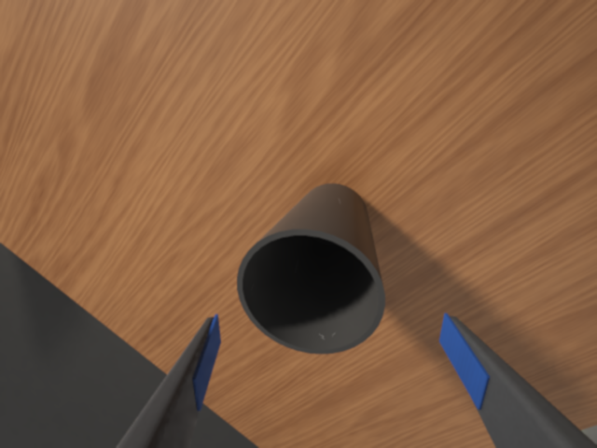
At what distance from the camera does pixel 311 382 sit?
0.33 metres

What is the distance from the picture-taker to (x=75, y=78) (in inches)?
9.81

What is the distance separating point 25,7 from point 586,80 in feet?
1.18

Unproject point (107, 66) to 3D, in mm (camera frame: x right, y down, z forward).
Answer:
(-135, -112, 240)

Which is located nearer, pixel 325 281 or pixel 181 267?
pixel 325 281

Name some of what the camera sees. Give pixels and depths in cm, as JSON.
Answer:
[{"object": "cup", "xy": [315, 275], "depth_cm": 22.6}]

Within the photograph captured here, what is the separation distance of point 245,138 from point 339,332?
145 mm

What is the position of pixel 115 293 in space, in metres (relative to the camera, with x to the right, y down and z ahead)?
(-0.182, 0.069, 0.336)

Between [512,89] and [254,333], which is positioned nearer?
[512,89]

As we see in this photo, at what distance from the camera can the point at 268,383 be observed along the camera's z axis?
0.34m

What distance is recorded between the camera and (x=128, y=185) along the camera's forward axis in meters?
0.28

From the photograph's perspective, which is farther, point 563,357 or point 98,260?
point 98,260

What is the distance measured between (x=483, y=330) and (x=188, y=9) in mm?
309

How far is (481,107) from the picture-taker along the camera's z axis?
0.20m

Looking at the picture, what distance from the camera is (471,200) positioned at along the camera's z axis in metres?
0.22

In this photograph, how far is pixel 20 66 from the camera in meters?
0.26

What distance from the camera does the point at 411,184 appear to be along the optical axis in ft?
0.75

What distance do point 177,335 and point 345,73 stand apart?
0.29m
